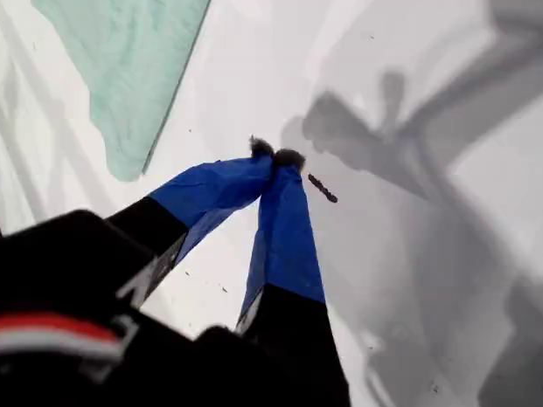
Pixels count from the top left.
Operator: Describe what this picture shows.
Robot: A black gripper with blue-wrapped fingers points at a white surface with a short dark mark, a piece of pale green cloth and several grey shadows.
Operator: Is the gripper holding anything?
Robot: No, the gripper's fingers are closed together and nothing can be seen held between them.
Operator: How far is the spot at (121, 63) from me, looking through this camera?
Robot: Roughly 0.276m
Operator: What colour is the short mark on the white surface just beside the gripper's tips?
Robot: The short mark is a dark reddish brown.
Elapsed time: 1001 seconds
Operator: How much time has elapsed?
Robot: The elapsed time is 1001 seconds.
